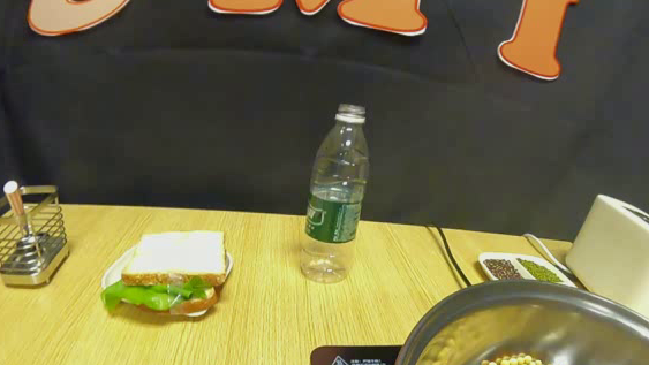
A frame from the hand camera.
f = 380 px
### dark induction cooktop visible?
yes

### how far is the spot at (70, 240) from the spot at (635, 91) in real life
A rough figure will do. Spell it out.
one thousand one hundred thirty-five millimetres

### Give the pixel coordinates of a plate.
(114, 275)

